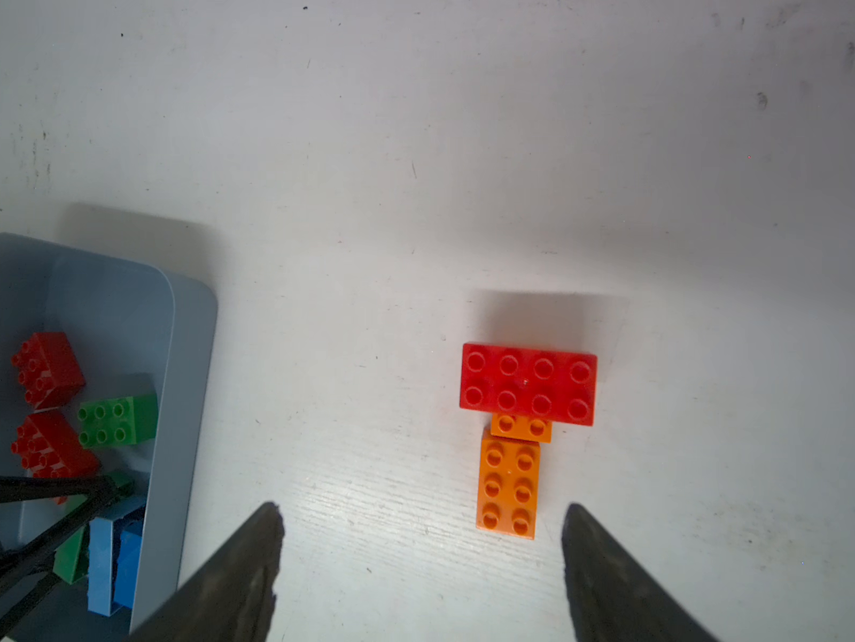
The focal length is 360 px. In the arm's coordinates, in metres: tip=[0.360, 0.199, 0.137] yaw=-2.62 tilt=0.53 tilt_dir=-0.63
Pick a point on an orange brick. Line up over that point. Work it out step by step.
Orange brick: at (507, 486)
Where the gripper would land: (464, 411)
Offset right in the picture ≈ 0.025 m
Offset up in the picture ≈ -0.033 m
Picture right, in the arm's axes = (cos(yaw), sin(yaw)) = (cos(-2.62), sin(-2.62)) = (-0.867, -0.498)
Picture up, in the arm's axes = (-sin(yaw), cos(yaw)) = (0.498, -0.867)
Move = offset right × picture right + offset up × picture up = 0.025 × (-0.867, -0.498) + (-0.033) × (0.498, -0.867) = (-0.038, 0.016) m
Goal = tip + move = (0.360, 0.199) + (-0.038, 0.016) = (0.322, 0.215) m
Length of the move = √((-0.038)² + 0.016²) = 0.041 m
Already lined up (within 0.02 m)? 0.041 ≥ 0.02, so no
